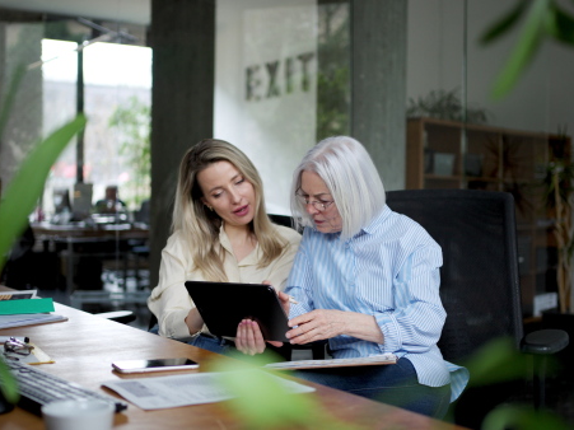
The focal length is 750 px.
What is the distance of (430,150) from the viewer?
564 cm

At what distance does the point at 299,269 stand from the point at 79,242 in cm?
273

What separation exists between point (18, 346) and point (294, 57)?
3819 millimetres

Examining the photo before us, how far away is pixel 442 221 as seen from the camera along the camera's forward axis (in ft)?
7.58

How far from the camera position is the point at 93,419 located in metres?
0.86

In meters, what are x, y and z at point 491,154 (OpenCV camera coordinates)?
(1.64, -0.48, 6.00)

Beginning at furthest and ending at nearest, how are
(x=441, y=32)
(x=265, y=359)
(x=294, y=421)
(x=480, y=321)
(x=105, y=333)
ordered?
1. (x=441, y=32)
2. (x=480, y=321)
3. (x=105, y=333)
4. (x=265, y=359)
5. (x=294, y=421)

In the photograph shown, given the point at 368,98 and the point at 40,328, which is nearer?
the point at 40,328

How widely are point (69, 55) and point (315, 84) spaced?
165 centimetres

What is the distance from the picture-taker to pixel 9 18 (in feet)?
15.0

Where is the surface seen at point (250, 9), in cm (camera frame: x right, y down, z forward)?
(-25, -138, 502)

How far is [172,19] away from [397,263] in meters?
3.18

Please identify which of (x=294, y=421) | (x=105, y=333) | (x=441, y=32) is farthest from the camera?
(x=441, y=32)

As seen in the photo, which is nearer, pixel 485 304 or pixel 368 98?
pixel 485 304

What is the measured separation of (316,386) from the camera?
131cm

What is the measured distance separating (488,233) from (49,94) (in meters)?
3.26

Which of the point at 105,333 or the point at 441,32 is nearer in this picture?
the point at 105,333

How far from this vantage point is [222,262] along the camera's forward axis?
8.41ft

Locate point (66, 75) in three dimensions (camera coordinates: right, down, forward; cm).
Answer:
(-137, -87, 463)

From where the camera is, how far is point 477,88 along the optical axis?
5.70 metres

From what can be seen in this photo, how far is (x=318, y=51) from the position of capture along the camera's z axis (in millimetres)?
5183

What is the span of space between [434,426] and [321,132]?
13.9 feet

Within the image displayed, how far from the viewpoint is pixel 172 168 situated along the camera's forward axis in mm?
4779
